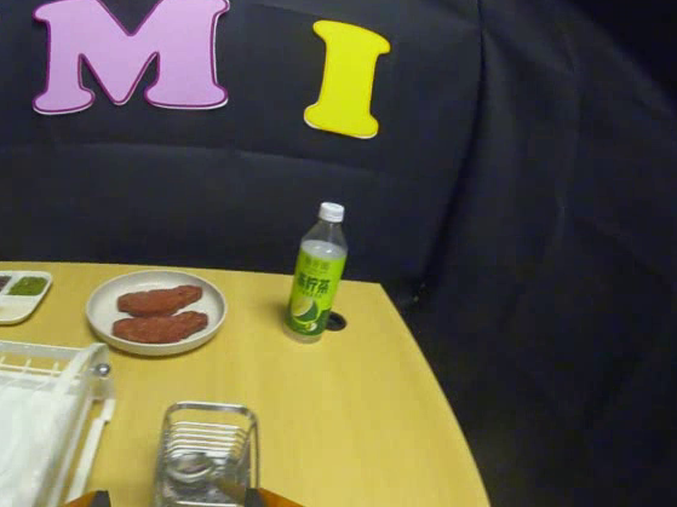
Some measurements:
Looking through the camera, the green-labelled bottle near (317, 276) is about 502 millimeters away.
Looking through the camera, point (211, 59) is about 643 millimeters away.
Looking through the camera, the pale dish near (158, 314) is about 506 millimeters away.
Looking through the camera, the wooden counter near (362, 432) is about 405 millimeters away.
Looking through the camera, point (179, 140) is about 683 millimeters away.
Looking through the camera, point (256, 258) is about 835 millimeters away.
